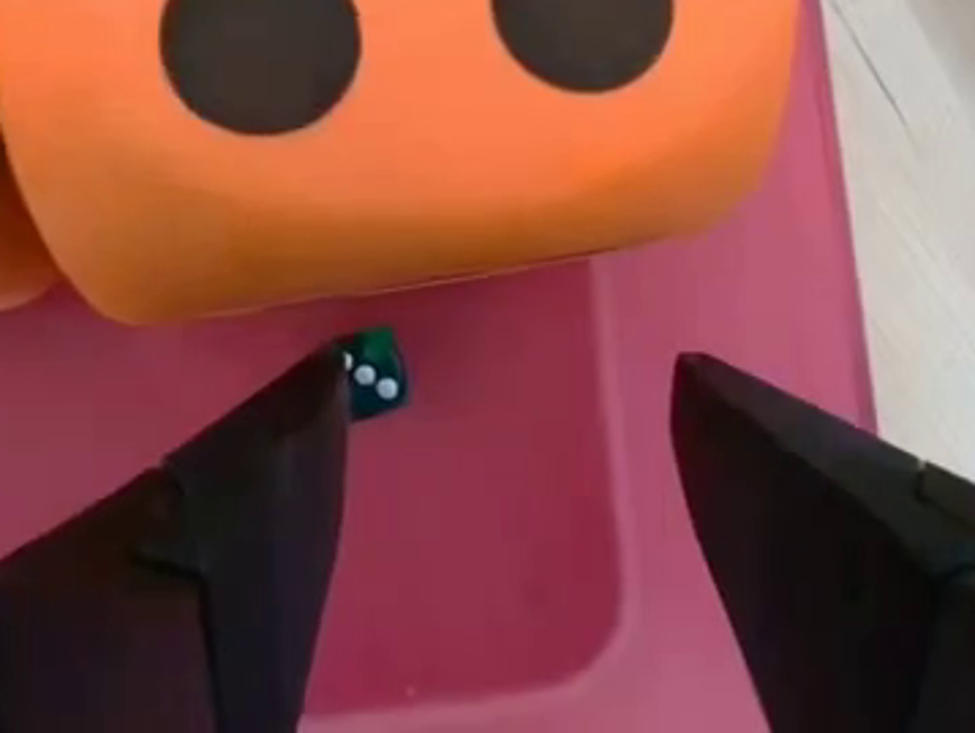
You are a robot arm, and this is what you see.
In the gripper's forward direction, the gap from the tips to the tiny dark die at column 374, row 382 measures 0.030 meters.
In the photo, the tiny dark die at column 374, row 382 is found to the left of the gripper.
